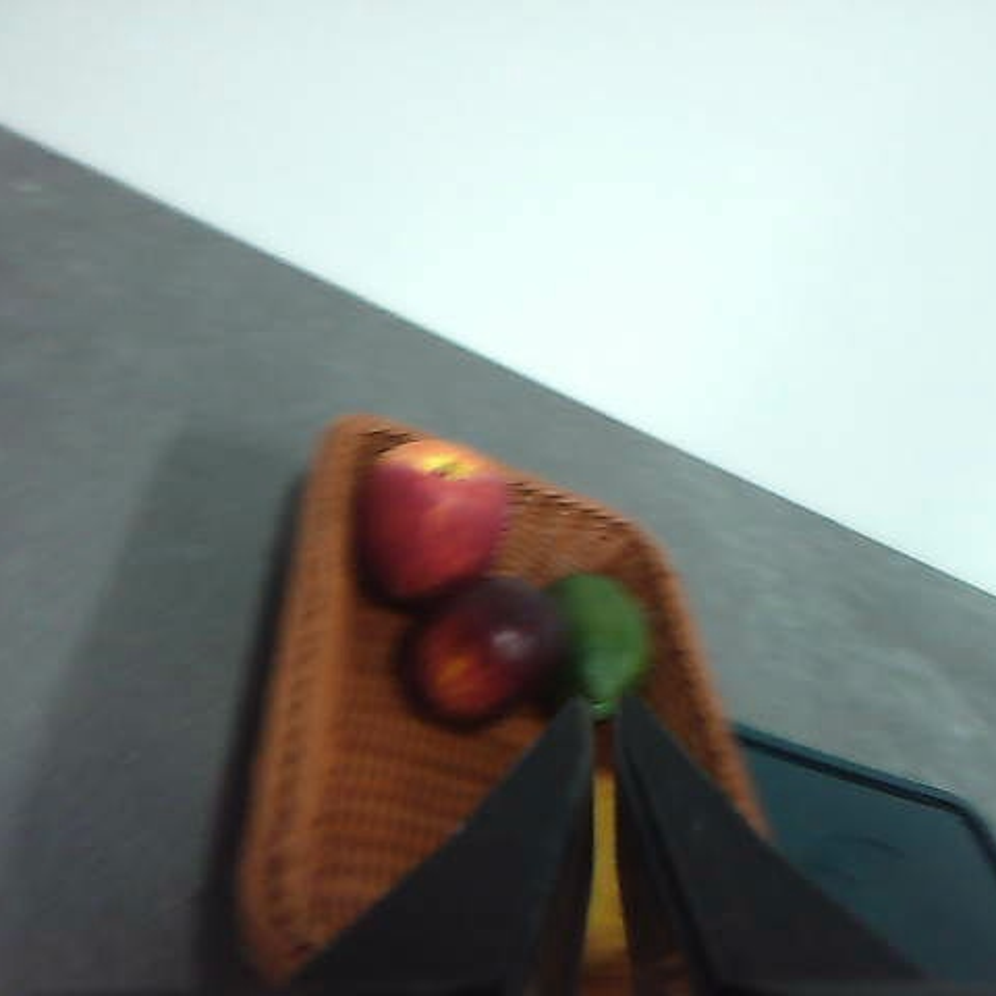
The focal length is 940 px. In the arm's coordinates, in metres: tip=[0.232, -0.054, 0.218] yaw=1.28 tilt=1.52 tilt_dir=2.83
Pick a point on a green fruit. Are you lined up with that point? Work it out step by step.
Green fruit: at (604, 621)
Going straight down, the gripper lands: below the picture
Offset right in the picture ≈ 0.069 m
Offset up in the picture ≈ 0.267 m
Picture right, in the arm's axes = (cos(yaw), sin(yaw)) = (cos(1.28), sin(1.28)) = (0.287, 0.958)
Picture up, in the arm's axes = (-sin(yaw), cos(yaw)) = (-0.958, 0.287)
Move = offset right × picture right + offset up × picture up = 0.069 × (0.287, 0.958) + 0.267 × (-0.958, 0.287) = (-0.236, 0.143) m
Target = tip + move = (0.232, -0.054) + (-0.236, 0.143) = (-0.004, 0.089) m
Distance to move = √((-0.236)² + 0.143²) = 0.276 m
Lined up (within 0.02 m)? 0.276 ≥ 0.02, so no
